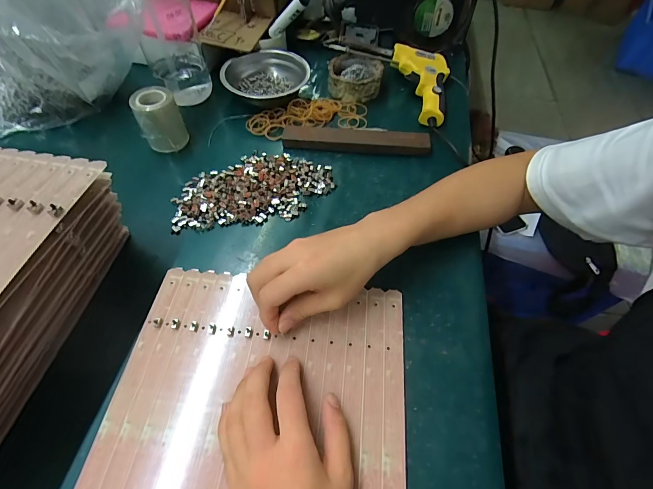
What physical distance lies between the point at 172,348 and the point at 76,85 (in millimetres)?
401

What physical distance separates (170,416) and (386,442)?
17.4 centimetres

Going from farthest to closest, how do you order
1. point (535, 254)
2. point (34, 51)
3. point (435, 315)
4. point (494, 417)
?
point (535, 254), point (34, 51), point (435, 315), point (494, 417)

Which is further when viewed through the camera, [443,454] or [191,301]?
[191,301]

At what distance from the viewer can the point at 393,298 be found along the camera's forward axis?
1.085 feet

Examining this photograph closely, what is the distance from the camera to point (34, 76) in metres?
0.446

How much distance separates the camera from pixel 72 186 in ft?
0.880

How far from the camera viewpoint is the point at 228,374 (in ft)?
0.943

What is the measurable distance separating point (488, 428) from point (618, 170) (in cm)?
23.2

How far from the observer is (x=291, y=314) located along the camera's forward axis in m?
0.287

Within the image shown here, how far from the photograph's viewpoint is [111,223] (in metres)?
0.335

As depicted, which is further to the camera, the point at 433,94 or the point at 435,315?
the point at 433,94

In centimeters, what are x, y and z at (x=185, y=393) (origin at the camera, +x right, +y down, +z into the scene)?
(-11.9, 12.5, 28.1)

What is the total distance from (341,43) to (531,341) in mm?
509

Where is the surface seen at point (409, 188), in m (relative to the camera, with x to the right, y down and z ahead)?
(0.103, -0.069, 0.414)

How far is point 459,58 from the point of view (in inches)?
22.67

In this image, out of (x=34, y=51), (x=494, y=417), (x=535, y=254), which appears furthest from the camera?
(x=535, y=254)

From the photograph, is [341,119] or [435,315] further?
[341,119]

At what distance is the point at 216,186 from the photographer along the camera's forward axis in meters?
0.401

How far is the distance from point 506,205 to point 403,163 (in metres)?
0.142

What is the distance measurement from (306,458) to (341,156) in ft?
1.141

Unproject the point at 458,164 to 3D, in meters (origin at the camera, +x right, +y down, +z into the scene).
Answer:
(0.172, -0.104, 0.436)

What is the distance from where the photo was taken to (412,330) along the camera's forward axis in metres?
0.316
